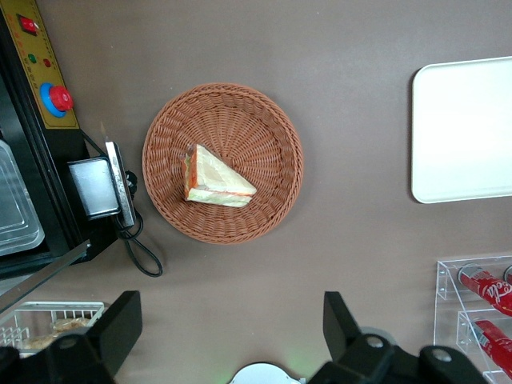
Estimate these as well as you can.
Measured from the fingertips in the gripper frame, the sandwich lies 2.3 inches left, 0.8 inches up and 14.5 inches forward.
